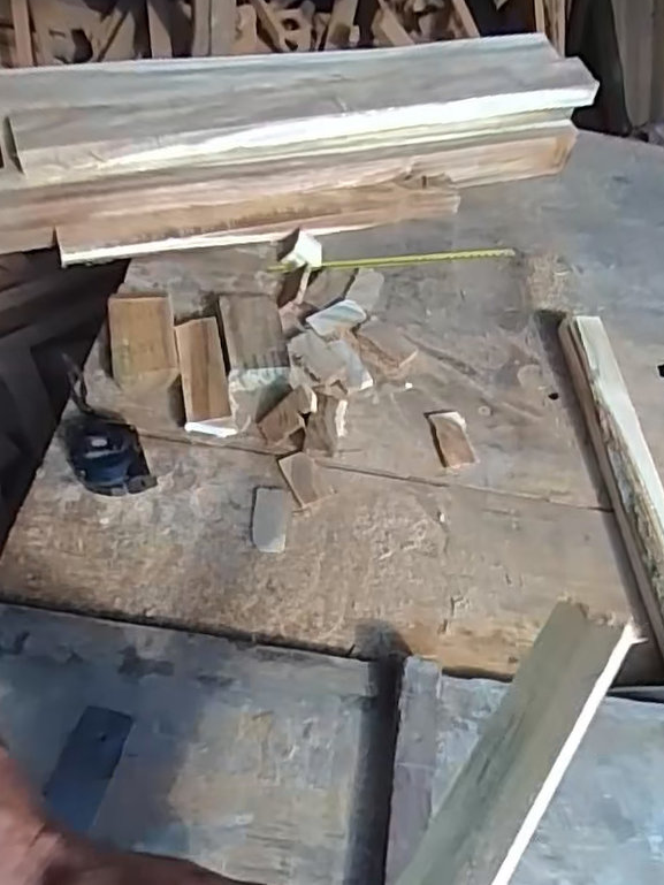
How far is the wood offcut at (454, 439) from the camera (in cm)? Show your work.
Edge pixels: (440, 410), (459, 469)
True size ≈ 6.0 cm
Apparent size = √((459 − 440)² + (469 − 410)²) = 62 px
Focal length ≈ 720 px
Depth = focal length × true size ÷ apparent size = 720 × 6.0 ÷ 62 = 69.7 cm
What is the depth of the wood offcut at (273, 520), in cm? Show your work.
Edge pixels: (274, 486), (266, 553)
True size ≈ 5.8 cm
Apparent size = √((274 − 266)² + (553 − 486)²) = 67 px
Depth = focal length × true size ÷ apparent size = 720 × 5.8 ÷ 67 = 62.3 cm
